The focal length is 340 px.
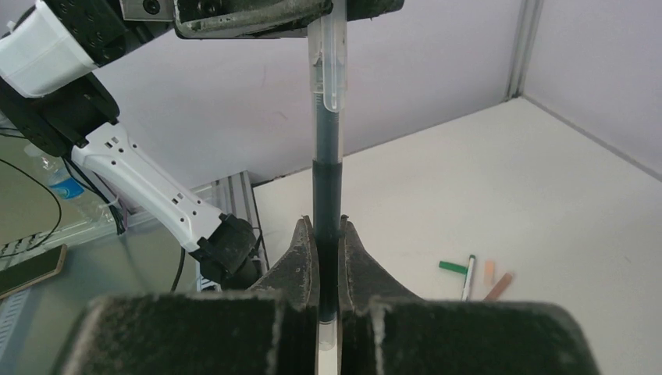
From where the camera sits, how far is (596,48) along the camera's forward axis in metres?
0.66

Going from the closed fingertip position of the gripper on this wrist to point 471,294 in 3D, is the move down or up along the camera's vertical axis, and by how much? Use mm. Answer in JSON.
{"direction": "down", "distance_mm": 144}

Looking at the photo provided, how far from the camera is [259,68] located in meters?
0.67

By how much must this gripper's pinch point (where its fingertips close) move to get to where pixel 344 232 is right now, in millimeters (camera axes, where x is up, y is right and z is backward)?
(1, 6, 26)

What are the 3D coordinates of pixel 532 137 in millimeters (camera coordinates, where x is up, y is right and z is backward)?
(110, 440, -740)

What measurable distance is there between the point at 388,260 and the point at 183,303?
56.1 cm

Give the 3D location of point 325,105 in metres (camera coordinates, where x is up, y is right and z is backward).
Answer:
(0.024, -0.002, -0.098)

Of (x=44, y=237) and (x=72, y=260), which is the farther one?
(x=44, y=237)

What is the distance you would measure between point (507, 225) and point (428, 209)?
137mm

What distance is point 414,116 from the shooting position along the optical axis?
2.844 feet

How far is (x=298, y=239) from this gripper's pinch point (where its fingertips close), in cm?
3.8

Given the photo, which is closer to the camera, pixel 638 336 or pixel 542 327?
pixel 542 327

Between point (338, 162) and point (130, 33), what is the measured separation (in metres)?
0.22

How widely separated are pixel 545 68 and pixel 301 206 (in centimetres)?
65.6

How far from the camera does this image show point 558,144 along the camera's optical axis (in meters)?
0.71

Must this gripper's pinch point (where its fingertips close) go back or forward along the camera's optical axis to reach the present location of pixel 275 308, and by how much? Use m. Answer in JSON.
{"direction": "back", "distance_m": 0.116}

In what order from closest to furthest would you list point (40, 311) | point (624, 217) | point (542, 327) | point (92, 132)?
point (542, 327), point (92, 132), point (624, 217), point (40, 311)

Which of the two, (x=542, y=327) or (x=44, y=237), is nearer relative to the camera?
(x=542, y=327)

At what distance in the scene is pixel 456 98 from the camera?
86.9cm

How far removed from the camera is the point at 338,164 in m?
0.11

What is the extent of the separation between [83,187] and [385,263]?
0.63 metres

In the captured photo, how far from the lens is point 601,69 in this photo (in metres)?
0.66

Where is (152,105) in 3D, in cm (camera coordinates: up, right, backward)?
(16.1, -35.6, -65.7)

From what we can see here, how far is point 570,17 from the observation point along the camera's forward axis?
2.256ft

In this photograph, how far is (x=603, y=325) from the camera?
1.457 feet

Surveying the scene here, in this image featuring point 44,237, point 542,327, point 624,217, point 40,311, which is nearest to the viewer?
point 542,327

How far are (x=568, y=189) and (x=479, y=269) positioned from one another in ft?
0.84
